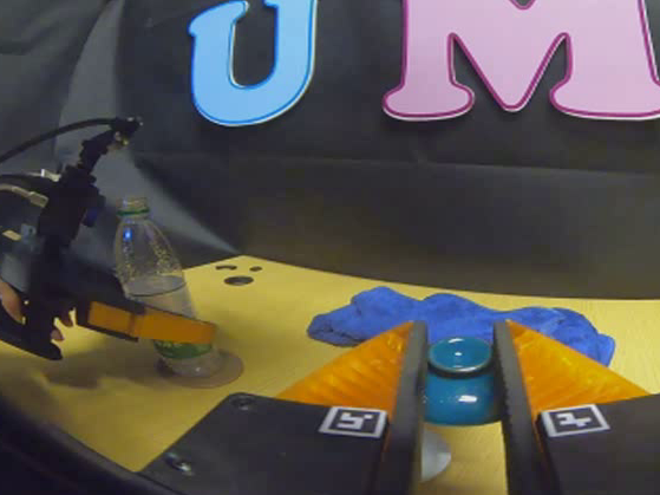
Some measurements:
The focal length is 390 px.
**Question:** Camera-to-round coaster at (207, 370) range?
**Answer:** 0.376 m

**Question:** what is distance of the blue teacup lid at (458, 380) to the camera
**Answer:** 0.118 m

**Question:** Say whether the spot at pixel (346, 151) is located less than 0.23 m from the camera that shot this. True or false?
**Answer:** false

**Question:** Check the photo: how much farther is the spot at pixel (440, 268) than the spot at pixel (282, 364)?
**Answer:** 0.159 m

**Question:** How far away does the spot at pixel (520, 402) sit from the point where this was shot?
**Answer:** 0.081 m

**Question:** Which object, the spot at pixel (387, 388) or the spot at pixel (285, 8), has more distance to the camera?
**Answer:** the spot at pixel (285, 8)

